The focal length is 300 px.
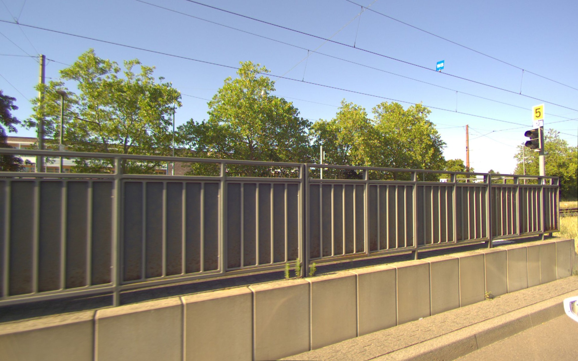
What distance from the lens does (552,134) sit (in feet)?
199

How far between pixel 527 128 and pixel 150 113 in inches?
888

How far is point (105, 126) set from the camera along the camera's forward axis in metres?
25.7

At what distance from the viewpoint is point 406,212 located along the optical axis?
326 centimetres

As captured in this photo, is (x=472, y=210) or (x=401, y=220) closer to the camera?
(x=401, y=220)

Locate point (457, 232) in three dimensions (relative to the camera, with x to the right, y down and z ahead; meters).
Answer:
(2.07, 0.60, 3.68)

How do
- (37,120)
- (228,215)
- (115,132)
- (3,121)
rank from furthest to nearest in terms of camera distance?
(3,121)
(115,132)
(37,120)
(228,215)

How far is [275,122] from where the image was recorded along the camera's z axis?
1149 inches

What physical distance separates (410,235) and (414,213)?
0.83 ft

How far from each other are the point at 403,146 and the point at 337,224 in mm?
43408

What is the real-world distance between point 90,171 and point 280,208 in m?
1.37

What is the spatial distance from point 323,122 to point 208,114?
14.7 meters

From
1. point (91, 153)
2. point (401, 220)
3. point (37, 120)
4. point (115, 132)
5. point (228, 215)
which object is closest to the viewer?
point (91, 153)

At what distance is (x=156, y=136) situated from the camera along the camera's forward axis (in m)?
28.9

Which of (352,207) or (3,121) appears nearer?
(352,207)

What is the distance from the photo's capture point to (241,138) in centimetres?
3120

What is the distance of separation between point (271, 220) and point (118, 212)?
1140mm

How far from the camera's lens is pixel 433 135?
39.7m

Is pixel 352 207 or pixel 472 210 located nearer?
pixel 352 207

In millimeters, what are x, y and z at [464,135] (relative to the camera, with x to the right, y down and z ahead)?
(26929, -6967, 45941)

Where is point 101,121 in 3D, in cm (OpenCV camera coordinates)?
(-1827, -567, 2858)

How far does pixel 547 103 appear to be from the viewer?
26.3 ft

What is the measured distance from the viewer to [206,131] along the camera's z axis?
27235mm
